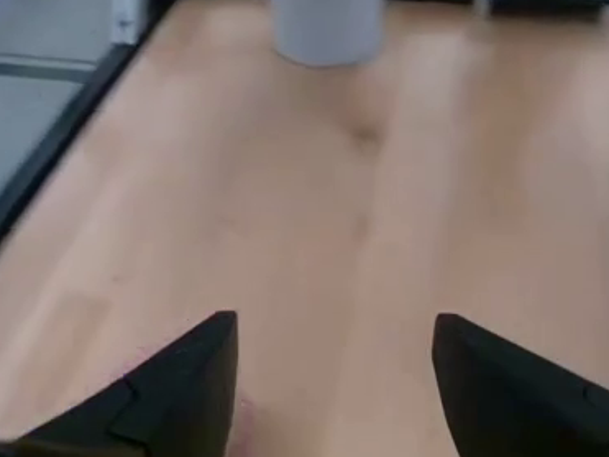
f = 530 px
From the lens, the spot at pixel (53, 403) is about 27 centimetres away.
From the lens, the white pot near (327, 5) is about 40 centimetres away.
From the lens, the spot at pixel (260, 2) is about 52 centimetres away.
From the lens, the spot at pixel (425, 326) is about 29 centimetres away.
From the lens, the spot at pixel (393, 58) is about 45 centimetres away.
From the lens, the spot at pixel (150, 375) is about 7 centimetres away.
